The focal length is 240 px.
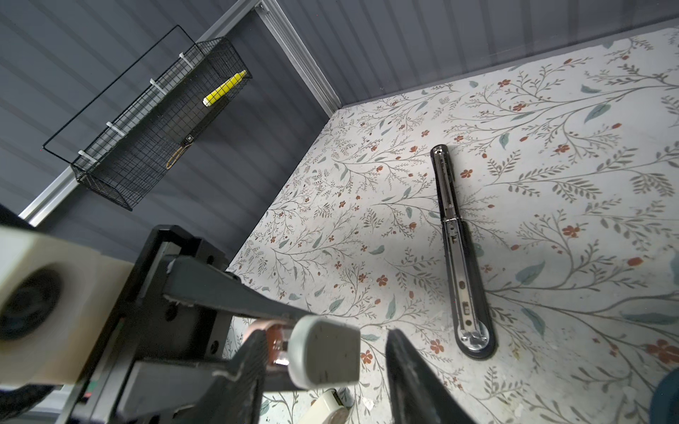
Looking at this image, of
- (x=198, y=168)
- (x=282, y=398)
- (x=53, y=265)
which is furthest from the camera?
(x=198, y=168)

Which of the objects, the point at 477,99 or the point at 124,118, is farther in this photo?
the point at 124,118

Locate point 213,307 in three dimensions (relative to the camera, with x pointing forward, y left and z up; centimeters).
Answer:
(11.7, 5.6, -4.7)

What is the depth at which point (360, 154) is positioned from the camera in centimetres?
57.6

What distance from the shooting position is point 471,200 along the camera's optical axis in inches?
13.29

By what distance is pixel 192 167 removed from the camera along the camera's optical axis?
0.628 m

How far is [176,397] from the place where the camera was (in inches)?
3.97

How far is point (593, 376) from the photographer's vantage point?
0.625 ft

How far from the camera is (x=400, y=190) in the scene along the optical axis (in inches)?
17.01

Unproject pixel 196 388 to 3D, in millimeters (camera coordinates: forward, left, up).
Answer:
(103, 56, -74)

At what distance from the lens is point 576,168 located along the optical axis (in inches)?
11.00

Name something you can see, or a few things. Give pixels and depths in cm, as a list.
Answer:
- black stapler [459,249]: 28.3 cm

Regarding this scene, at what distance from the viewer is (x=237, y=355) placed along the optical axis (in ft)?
0.262

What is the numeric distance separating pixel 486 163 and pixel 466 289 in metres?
0.196

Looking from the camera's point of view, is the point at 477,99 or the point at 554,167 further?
the point at 477,99

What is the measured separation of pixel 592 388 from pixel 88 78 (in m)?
0.854

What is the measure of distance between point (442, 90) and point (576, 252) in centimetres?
39.6

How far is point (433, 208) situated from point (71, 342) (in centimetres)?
38.5
